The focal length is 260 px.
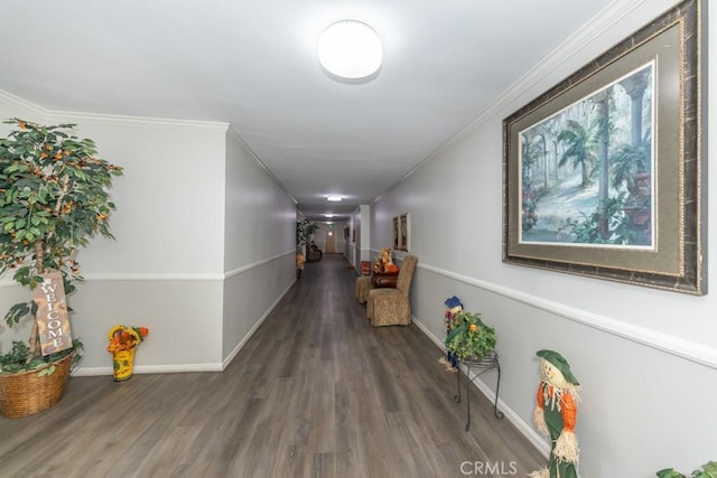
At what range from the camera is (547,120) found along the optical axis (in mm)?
1624

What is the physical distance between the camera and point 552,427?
1305 millimetres

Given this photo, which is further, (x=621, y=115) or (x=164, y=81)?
(x=164, y=81)

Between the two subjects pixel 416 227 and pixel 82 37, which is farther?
pixel 416 227

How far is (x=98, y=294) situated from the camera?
100 inches

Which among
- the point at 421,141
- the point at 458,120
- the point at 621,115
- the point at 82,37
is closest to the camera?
the point at 621,115

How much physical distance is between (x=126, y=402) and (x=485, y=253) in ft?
10.9

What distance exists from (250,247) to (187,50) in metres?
2.36

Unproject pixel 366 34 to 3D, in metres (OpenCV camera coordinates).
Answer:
(0.04, -1.07, 1.36)

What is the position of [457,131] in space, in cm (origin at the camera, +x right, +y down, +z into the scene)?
(105, -114, 275)

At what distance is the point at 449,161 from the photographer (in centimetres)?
304

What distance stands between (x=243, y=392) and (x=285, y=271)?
398cm

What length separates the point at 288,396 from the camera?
2.23 metres

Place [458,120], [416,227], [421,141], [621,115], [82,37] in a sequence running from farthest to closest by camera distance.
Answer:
[416,227], [421,141], [458,120], [82,37], [621,115]

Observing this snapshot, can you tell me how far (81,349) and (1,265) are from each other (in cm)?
110

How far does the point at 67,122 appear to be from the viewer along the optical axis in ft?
8.20

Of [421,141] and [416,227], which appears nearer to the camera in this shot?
[421,141]

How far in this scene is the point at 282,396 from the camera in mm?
2232

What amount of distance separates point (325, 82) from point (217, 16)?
731 mm

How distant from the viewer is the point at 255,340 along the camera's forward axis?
11.2 ft

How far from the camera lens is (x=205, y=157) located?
8.76ft

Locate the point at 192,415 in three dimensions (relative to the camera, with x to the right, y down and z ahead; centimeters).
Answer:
(-128, 136, 200)

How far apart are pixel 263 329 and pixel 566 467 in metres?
3.54
